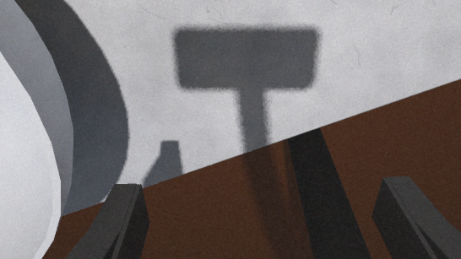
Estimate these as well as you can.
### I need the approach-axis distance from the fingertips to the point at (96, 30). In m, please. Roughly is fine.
In the pointing direction, the distance still to close between the jaws and the point at (96, 30) is 0.07 m.

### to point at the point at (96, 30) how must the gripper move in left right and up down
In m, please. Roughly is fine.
Pointing the fingers straight at the point at (96, 30) calls for a shift of 0.08 m left and 0.04 m up.

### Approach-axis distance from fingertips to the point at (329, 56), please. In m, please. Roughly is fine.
Only counting the approach direction, the point at (329, 56) is forward of the fingertip plane by 0.06 m.

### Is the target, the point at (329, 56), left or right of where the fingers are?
Relative to the end effector, the point at (329, 56) falls on the right.

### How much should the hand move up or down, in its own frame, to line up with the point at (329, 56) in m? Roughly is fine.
Aligning the fingers with the point at (329, 56), as seen in the wrist camera, takes a vertical move of 0.03 m up.

